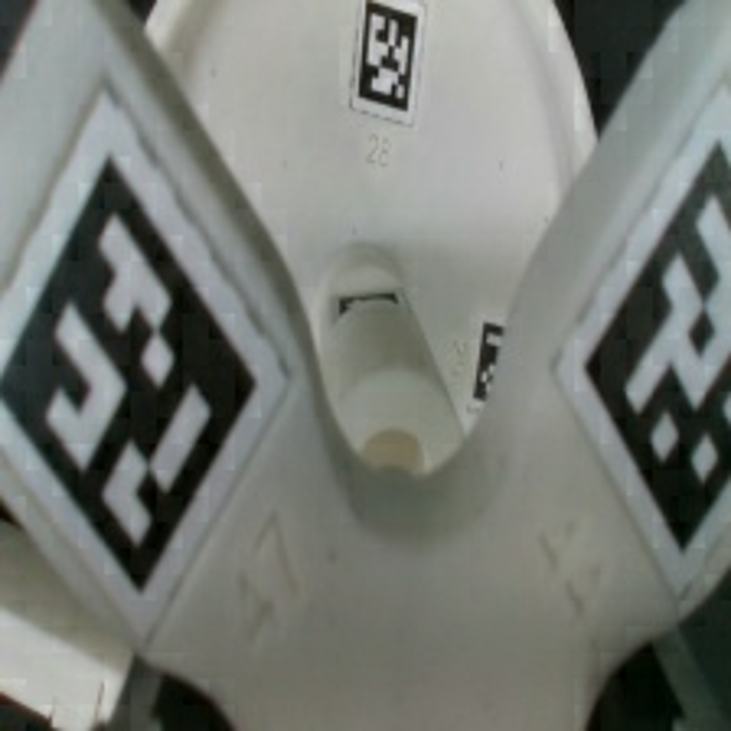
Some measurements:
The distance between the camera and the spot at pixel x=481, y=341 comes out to 0.225 metres.
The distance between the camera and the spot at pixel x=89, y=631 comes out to 0.208 metres.
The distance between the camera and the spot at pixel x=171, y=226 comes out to 0.049 metres.
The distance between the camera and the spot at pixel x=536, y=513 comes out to 0.060 metres.
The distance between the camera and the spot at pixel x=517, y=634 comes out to 0.064 metres.
